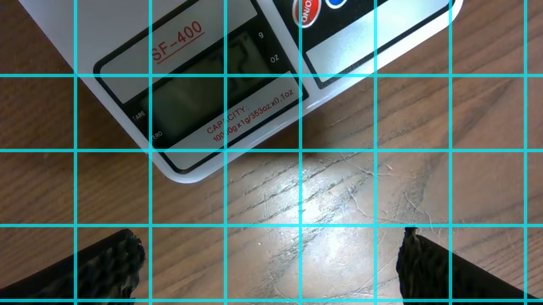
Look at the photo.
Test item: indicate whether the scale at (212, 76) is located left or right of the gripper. left
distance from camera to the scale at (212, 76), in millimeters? about 112 millimeters
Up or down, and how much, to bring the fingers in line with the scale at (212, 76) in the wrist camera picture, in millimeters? 51 millimeters up
